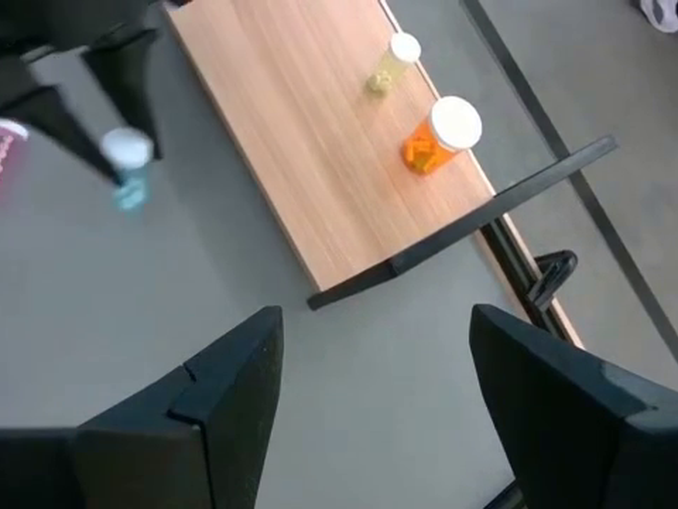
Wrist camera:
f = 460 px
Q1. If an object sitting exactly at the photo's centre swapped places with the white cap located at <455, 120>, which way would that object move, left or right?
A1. right

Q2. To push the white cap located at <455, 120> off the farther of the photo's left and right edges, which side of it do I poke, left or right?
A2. right

